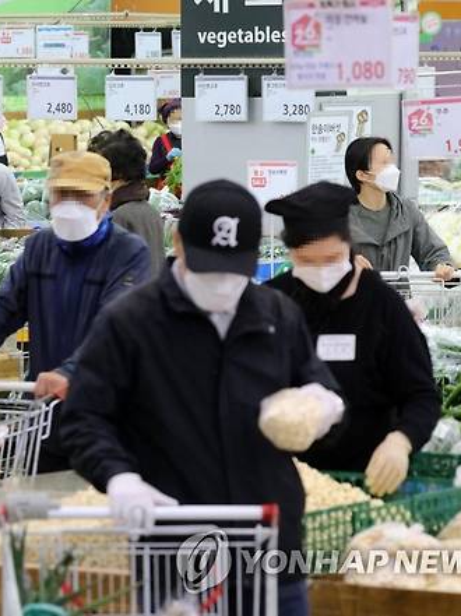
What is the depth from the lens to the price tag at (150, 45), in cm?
1779.7
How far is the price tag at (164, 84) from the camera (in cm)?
1564.1
